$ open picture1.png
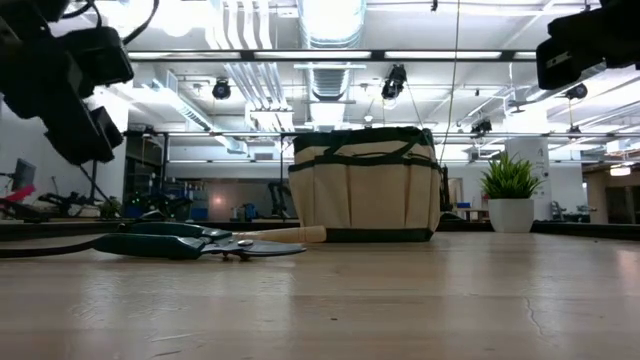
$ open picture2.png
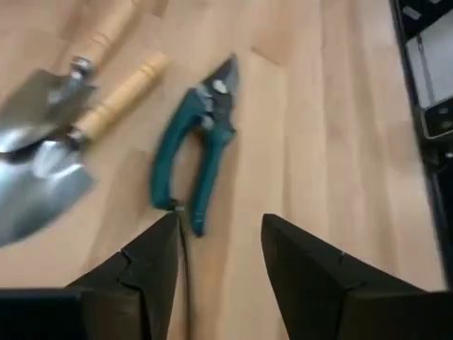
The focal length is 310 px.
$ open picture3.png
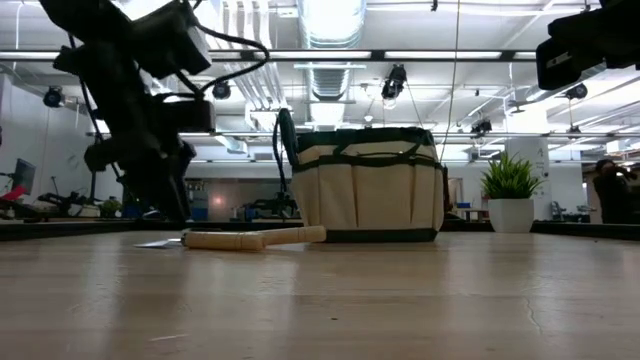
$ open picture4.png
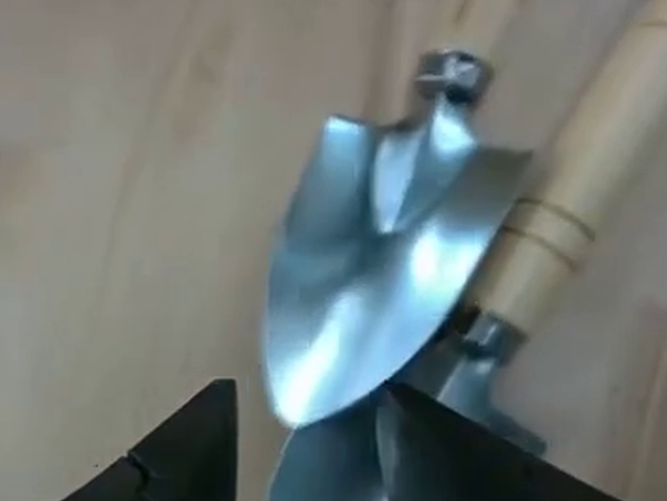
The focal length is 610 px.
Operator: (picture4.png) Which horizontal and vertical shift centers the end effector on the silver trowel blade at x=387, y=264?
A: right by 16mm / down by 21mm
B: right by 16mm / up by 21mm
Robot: B
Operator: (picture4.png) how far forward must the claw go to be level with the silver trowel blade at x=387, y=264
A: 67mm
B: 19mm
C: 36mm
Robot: B
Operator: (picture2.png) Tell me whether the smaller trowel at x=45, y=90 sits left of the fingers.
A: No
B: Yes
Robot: B
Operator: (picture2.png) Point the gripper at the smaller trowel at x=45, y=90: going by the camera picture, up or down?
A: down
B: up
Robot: B
